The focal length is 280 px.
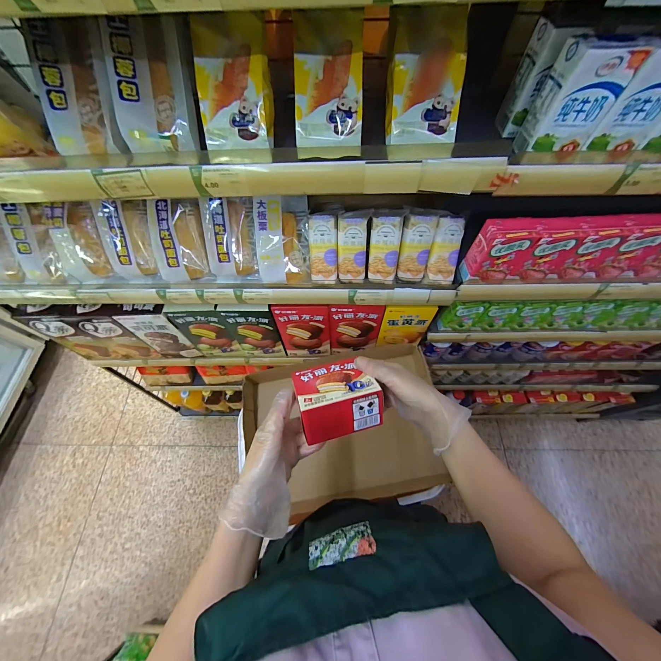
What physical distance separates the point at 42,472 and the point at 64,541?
1.052 feet

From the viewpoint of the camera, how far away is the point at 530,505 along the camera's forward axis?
0.963 ft

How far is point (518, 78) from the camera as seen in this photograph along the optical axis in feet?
1.134

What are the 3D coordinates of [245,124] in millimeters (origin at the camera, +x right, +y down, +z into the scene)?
(-102, -248, 337)

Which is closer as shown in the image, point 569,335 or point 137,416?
point 569,335

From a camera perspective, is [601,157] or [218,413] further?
[218,413]

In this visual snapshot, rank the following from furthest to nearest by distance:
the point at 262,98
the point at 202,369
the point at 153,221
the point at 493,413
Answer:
the point at 493,413, the point at 202,369, the point at 153,221, the point at 262,98

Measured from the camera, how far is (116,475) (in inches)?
48.54

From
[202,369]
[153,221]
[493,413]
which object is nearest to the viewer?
[153,221]

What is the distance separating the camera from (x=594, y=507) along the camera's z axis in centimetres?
119.5

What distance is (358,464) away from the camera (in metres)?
0.613

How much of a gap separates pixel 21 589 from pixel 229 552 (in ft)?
4.872

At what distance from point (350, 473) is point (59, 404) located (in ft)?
5.144

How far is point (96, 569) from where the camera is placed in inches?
42.54

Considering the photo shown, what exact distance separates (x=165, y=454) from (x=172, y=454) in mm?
34

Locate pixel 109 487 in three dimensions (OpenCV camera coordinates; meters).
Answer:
(-0.954, 0.680, 1.211)

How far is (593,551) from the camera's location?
114.1 cm

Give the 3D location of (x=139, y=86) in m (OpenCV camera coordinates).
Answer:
(-0.224, -0.286, 0.328)

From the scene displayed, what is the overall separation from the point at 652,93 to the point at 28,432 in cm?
217.8

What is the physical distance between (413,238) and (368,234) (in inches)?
2.82

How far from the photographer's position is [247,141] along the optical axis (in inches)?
13.74

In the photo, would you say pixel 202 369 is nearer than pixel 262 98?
No

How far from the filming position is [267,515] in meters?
0.318
